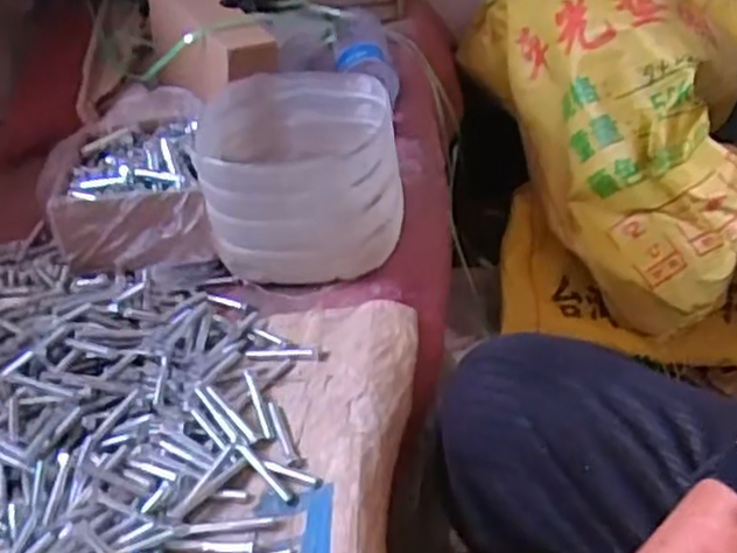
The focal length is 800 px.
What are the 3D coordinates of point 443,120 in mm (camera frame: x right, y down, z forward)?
(97, -201, 1026)

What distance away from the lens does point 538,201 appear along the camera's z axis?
1.03 m

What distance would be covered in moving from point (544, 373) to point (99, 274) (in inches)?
13.77

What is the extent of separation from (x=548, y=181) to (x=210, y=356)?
0.59 m

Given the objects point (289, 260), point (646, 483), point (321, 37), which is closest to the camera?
point (646, 483)

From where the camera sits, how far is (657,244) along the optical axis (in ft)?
3.05

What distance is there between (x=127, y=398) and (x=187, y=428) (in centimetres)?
5.4

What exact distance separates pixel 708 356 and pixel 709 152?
0.28 meters

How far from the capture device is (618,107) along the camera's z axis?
92.2cm

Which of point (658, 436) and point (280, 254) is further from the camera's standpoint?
point (280, 254)

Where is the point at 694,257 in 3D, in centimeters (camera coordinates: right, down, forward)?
(37.4, -2.2, 89.8)

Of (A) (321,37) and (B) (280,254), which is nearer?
(B) (280,254)

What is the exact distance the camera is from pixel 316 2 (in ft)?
3.18

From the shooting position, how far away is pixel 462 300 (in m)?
1.06

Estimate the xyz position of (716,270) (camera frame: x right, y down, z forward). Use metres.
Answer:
(0.392, -0.007, 0.880)

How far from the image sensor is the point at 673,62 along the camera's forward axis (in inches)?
34.55

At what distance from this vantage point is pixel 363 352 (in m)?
0.57

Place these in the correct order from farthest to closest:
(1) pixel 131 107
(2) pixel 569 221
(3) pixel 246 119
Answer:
(2) pixel 569 221 → (1) pixel 131 107 → (3) pixel 246 119

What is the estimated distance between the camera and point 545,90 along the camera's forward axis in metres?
0.99

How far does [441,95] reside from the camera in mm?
965

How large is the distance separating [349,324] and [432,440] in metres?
0.13

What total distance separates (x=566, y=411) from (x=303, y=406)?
178 millimetres

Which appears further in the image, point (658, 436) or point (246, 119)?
point (246, 119)
